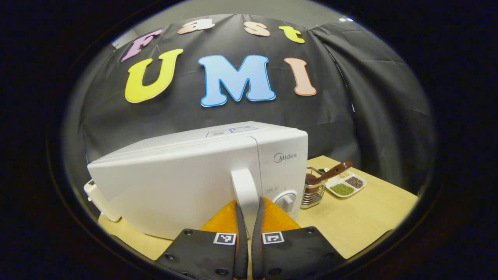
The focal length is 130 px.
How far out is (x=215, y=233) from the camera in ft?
0.21

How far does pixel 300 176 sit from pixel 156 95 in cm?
63.1

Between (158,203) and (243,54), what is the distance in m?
0.75

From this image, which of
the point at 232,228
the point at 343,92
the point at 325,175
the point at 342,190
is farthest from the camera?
the point at 343,92

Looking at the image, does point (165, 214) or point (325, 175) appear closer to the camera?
point (165, 214)

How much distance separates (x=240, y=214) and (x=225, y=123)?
471 millimetres

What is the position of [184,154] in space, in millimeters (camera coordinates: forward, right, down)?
(126, -72, 15)

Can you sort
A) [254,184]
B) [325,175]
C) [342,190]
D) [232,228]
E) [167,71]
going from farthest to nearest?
[167,71] → [342,190] → [325,175] → [254,184] → [232,228]

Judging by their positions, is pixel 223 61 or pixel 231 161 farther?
pixel 223 61

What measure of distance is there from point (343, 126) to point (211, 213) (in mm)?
918

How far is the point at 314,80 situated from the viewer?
627mm

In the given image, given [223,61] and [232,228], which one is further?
[223,61]

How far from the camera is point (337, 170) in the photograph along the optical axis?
196 mm

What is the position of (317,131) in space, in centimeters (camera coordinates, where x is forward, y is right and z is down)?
(63.9, 39.0, -7.1)

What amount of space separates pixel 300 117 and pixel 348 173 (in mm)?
403

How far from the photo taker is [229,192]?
0.14 meters

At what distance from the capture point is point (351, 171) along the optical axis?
400mm

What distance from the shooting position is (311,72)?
62.3 cm

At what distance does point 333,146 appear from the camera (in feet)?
2.21

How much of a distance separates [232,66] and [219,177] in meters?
0.59

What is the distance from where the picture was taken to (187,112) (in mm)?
476

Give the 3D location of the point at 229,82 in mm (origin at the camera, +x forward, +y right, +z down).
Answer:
(507, -89, -312)

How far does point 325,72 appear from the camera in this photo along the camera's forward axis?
64.7cm
